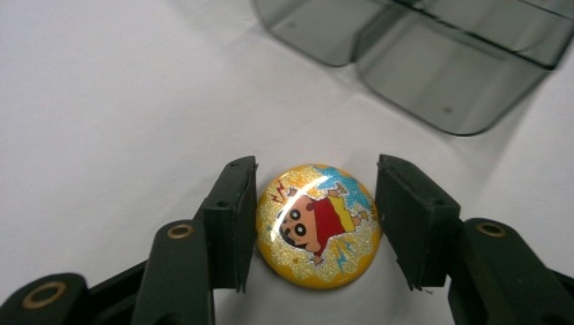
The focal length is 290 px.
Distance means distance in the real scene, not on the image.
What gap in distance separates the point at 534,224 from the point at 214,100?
136 mm

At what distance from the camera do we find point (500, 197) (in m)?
0.111

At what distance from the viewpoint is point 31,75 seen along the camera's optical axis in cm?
14.5

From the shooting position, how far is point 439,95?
13.2 cm

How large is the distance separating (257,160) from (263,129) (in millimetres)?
15

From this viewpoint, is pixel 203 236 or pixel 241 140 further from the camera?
pixel 241 140

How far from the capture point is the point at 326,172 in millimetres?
95

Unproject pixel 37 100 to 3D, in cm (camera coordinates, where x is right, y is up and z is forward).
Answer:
(-11.8, 2.9, 13.7)

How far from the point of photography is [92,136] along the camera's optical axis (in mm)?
128

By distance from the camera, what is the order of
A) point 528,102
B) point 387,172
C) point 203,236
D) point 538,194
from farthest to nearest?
point 528,102 → point 538,194 → point 387,172 → point 203,236

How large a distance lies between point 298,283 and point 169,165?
7.0 centimetres

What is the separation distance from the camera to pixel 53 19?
16.5cm

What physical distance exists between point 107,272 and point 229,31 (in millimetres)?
126

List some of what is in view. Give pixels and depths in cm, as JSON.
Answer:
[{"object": "round yellow cartoon badge", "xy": [318, 226], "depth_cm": 8.7}]

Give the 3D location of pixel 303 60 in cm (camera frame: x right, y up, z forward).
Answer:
(0.8, 5.1, 14.6)

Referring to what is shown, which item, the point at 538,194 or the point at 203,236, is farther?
the point at 538,194

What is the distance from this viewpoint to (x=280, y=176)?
0.310 ft

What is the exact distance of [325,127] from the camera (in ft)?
0.415
